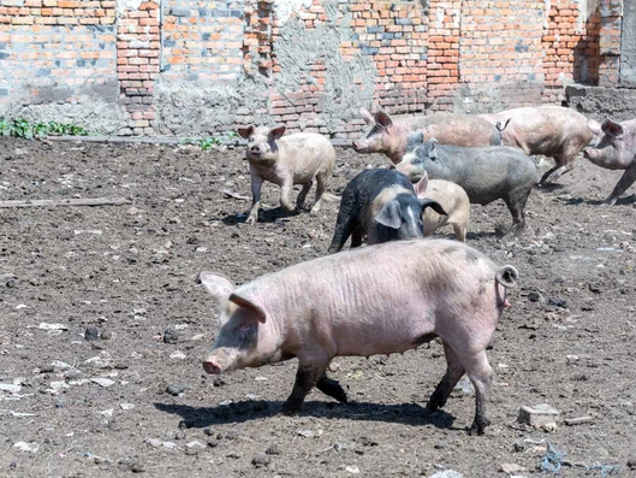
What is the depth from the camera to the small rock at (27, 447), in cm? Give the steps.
Edge pixels: (13, 445), (38, 448)
Physical size across the view: about 11.9 cm
Apparent size = sqrt((38 - 13)^2 + (448 - 445)^2) = 25 px
Focal length: about 1900 px
Distance from the camera = focal length * physical size / apparent size = 1900 * 11.9 / 25 = 904.4 cm
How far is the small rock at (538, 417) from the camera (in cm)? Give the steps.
Edge pixels: (517, 417), (559, 414)
Physical size across the view: about 21.8 cm
Apparent size = sqrt((559 - 517)^2 + (417 - 414)^2) = 42 px
Distance from the camera = focal length * physical size / apparent size = 1900 * 21.8 / 42 = 986.2 cm
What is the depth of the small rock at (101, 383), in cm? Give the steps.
Edge pixels: (90, 381), (115, 383)
Physical size across the view: about 13.5 cm
Apparent size = sqrt((115 - 90)^2 + (383 - 381)^2) = 25 px
Distance from the camera = focal length * physical size / apparent size = 1900 * 13.5 / 25 = 1026.0 cm
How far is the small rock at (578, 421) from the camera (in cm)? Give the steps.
Edge pixels: (563, 423), (594, 418)
Physical size across the view: about 16.3 cm
Apparent size = sqrt((594 - 563)^2 + (423 - 418)^2) = 31 px
Distance from the camera = focal length * physical size / apparent size = 1900 * 16.3 / 31 = 999.0 cm
